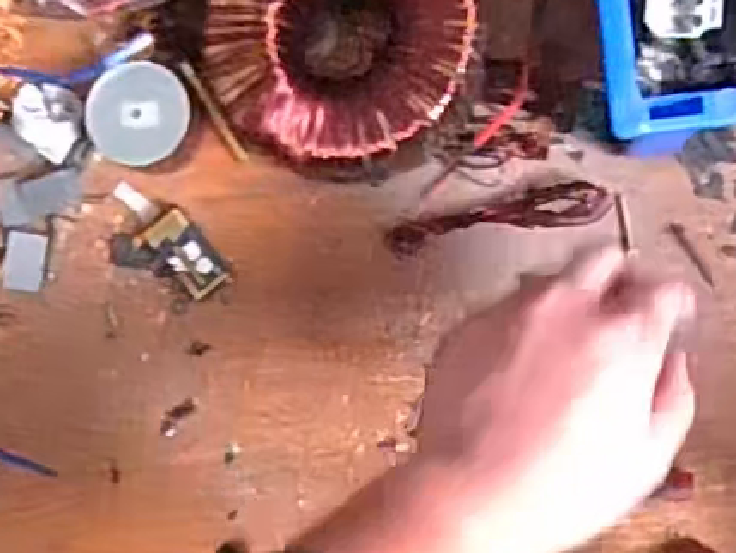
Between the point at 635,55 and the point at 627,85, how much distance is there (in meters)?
0.013

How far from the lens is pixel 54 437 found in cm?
54.7

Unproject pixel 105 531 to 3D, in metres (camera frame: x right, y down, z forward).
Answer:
(-0.140, 0.136, 0.540)

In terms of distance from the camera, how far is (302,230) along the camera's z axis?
0.531 m

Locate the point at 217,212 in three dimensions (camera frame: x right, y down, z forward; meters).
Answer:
(-0.079, -0.034, 0.536)

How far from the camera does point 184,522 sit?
1.753 feet

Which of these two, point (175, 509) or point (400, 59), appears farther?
point (175, 509)

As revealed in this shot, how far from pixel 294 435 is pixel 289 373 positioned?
0.106 feet

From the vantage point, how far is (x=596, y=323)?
1.189 ft

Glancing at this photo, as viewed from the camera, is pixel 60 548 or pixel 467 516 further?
pixel 60 548

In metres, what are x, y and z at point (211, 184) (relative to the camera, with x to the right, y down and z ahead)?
(-0.083, -0.048, 0.538)

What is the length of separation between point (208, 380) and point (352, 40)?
7.72 inches

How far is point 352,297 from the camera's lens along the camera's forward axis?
1.730ft

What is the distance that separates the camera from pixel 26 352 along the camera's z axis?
0.548 meters

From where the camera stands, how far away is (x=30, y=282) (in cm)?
54.6

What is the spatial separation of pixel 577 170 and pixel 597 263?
0.453 ft

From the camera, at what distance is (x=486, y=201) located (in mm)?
518

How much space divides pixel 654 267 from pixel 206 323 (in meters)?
0.230

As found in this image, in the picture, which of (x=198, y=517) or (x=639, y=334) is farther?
(x=198, y=517)

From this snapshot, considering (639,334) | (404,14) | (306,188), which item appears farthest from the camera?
(306,188)

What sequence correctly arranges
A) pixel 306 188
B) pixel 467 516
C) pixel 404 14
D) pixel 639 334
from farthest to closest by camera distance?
pixel 306 188
pixel 404 14
pixel 639 334
pixel 467 516

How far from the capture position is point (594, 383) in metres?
0.354

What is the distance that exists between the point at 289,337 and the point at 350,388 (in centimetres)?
4.2
